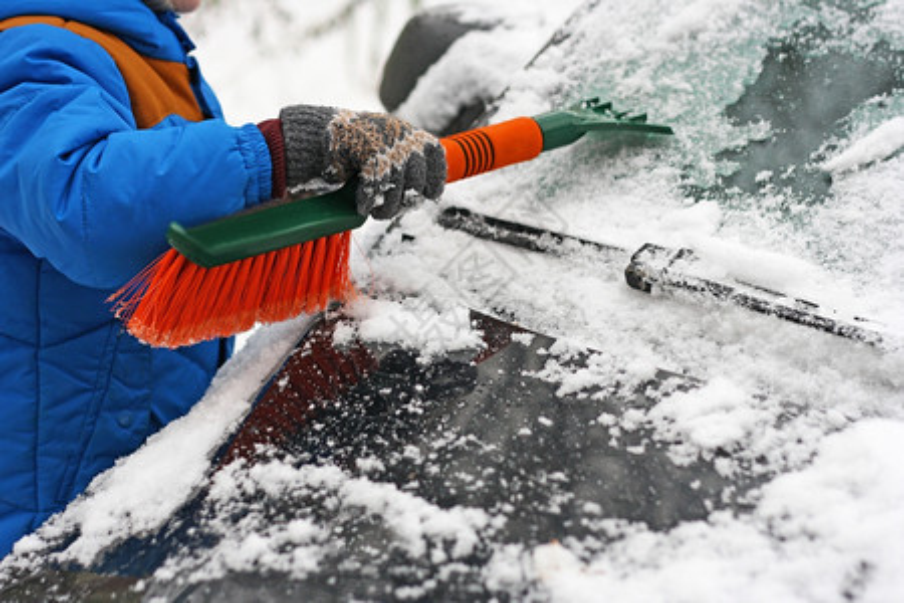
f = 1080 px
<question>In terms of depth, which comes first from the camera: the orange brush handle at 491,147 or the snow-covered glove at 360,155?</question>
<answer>The snow-covered glove, I think.</answer>
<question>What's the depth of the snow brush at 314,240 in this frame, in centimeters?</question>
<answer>I'd say 91.8cm.</answer>
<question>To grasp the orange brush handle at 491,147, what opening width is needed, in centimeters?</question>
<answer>4.1cm</answer>
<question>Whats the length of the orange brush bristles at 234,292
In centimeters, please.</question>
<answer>Roughly 20.3cm.</answer>
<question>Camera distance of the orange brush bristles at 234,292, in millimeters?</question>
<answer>I'd say 933mm.</answer>
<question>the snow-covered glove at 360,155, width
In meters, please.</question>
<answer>It measures about 0.084m.</answer>
